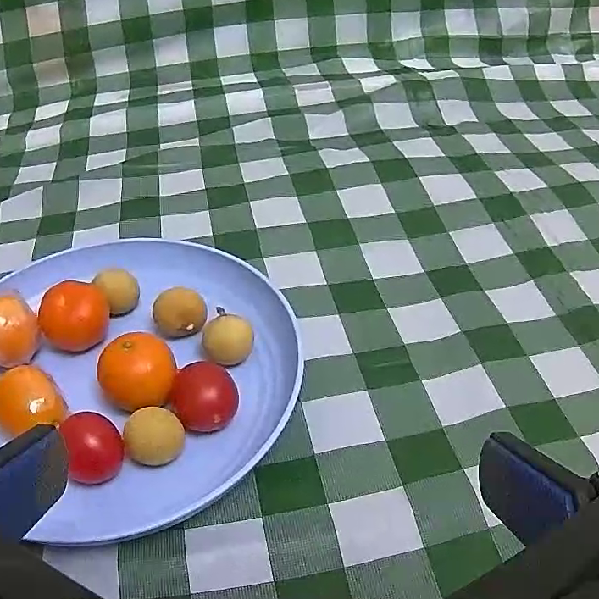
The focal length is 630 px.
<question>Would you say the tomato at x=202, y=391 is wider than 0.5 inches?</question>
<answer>Yes</answer>
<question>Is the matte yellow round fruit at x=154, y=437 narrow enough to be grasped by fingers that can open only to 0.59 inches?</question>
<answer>No</answer>
